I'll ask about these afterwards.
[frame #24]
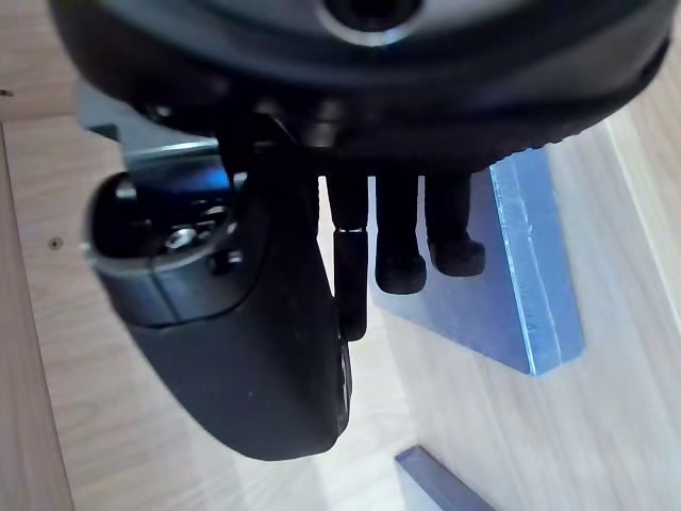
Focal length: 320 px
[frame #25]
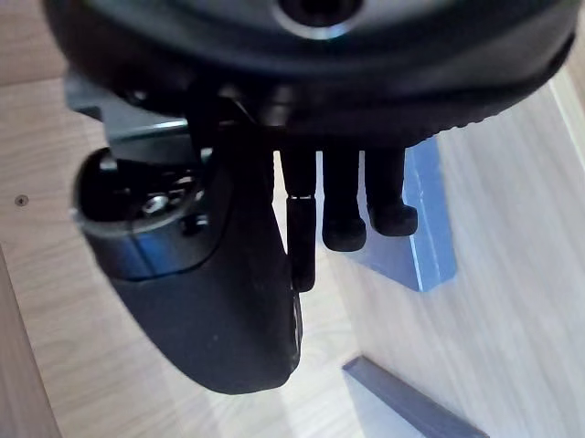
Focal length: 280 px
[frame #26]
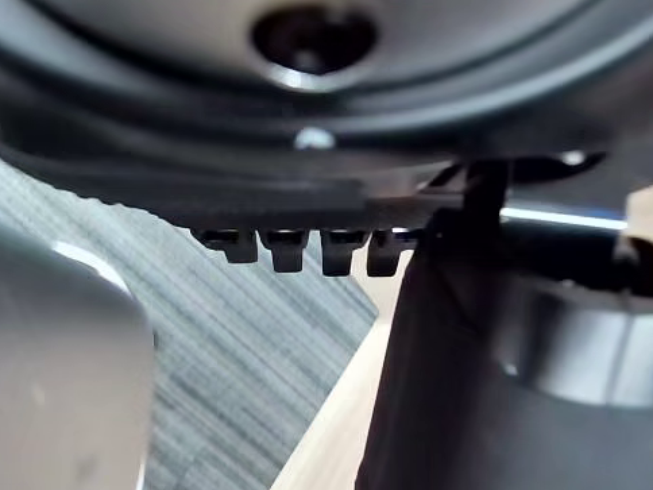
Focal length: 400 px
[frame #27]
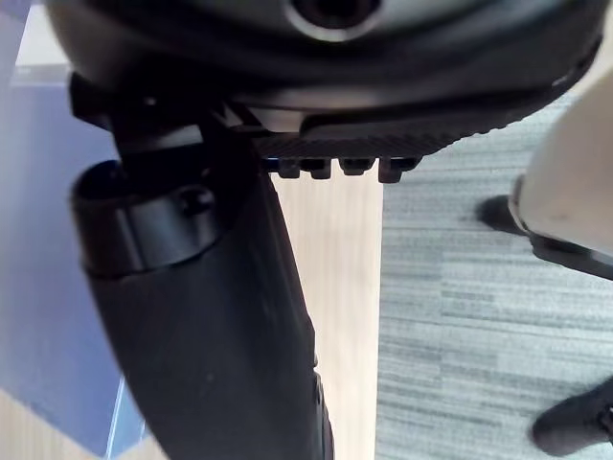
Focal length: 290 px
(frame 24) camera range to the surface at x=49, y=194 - 332 millimetres
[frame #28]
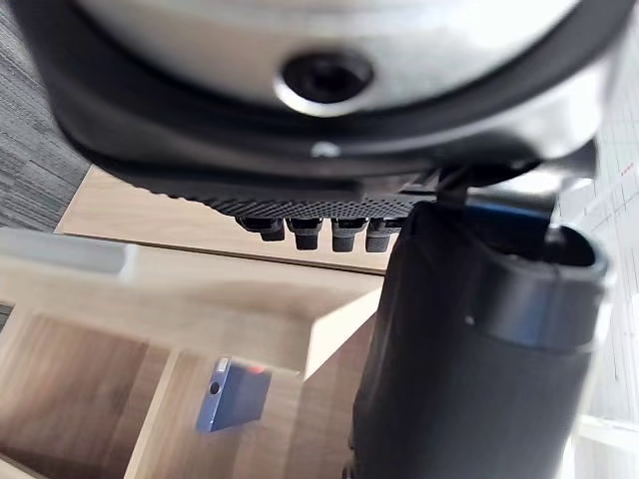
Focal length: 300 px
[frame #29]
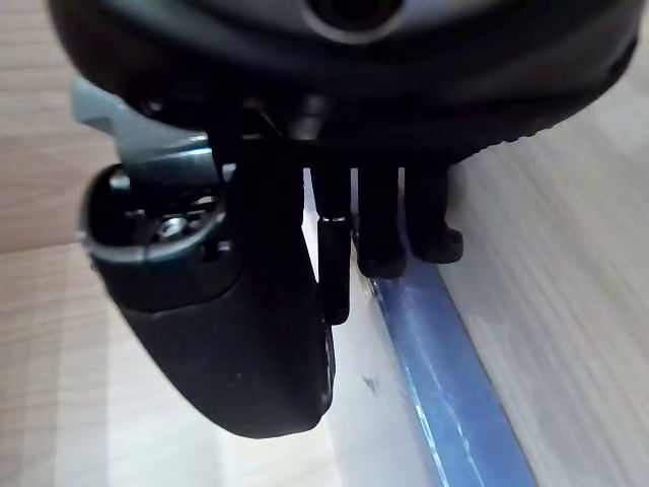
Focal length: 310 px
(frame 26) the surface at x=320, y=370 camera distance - 639 millimetres
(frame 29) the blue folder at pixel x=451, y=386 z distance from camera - 130 millimetres
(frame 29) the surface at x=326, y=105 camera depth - 47 millimetres
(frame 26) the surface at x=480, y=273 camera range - 51 millimetres
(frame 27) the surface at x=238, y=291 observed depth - 55 millimetres
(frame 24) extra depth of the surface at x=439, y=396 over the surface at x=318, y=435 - 277 millimetres
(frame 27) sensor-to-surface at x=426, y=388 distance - 552 millimetres
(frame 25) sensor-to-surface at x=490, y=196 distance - 192 millimetres
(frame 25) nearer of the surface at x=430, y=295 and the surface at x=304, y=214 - The surface at x=304, y=214
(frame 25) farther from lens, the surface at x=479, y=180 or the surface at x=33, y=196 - The surface at x=33, y=196
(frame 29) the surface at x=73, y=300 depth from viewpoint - 339 millimetres
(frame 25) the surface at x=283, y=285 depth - 73 millimetres
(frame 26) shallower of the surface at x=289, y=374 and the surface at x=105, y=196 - The surface at x=105, y=196
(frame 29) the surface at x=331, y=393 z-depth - 86 millimetres
